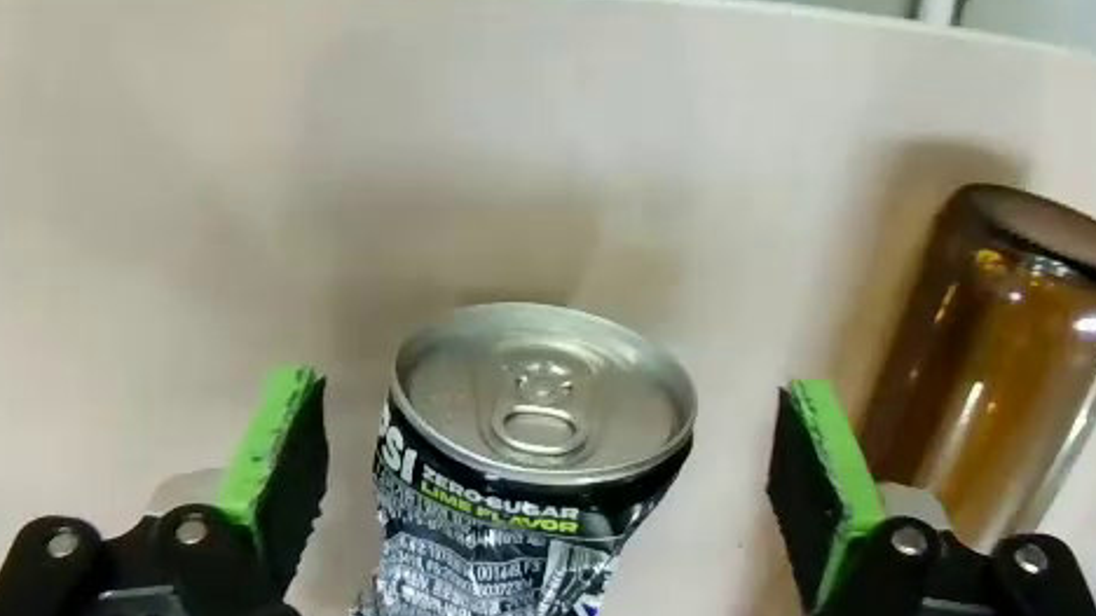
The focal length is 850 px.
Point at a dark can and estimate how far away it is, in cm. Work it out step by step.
Pixel: (535, 429)
Edges: (377, 486), (637, 526)
Size in the image = √((637 − 377)² + (526 − 486)²) = 263 px
Actual size ≈ 4.3 cm
Distance = focal length × actual size ÷ size in the image = 850 × 4.3 ÷ 263 = 13.9 cm
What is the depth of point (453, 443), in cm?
12.3
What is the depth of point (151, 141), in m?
0.14
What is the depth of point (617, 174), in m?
0.16
